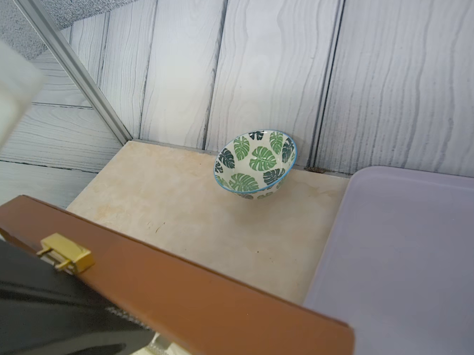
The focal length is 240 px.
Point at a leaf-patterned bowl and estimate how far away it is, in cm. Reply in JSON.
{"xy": [256, 160], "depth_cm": 39.8}
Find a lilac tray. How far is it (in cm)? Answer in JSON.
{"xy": [435, 268], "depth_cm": 24.5}
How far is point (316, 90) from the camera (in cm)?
30.8
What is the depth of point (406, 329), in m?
0.225
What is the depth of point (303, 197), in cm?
34.9
